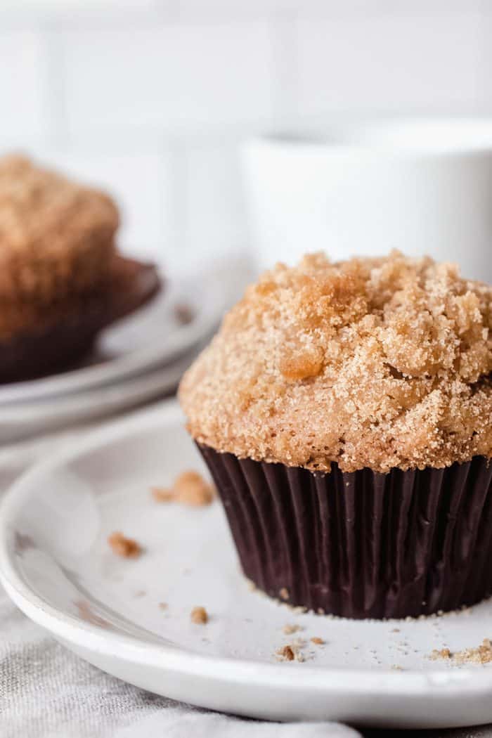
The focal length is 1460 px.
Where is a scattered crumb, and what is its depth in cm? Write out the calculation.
Position in the image: (185, 490)
Opposite edges: (151, 492), (214, 489)
Size in pixels = sqrt((214 - 151)^2 + (492 - 489)^2) = 63 px
True size ≈ 1.4 cm
Depth = focal length * true size / size in pixels = 1460 * 1.4 / 63 = 32.4 cm
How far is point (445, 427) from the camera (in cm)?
27.8
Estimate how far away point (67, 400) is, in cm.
35.8
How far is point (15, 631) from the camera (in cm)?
28.8
